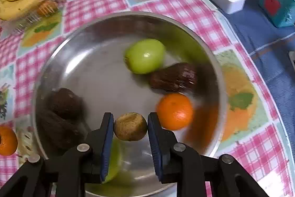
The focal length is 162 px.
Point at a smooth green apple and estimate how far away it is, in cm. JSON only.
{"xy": [145, 55], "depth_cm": 17.8}
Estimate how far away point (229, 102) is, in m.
0.165
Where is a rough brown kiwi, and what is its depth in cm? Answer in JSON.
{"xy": [130, 126], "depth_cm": 11.6}
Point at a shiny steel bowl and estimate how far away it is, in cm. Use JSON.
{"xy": [66, 58], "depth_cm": 22.2}
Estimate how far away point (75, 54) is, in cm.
22.7
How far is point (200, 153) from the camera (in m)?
0.128
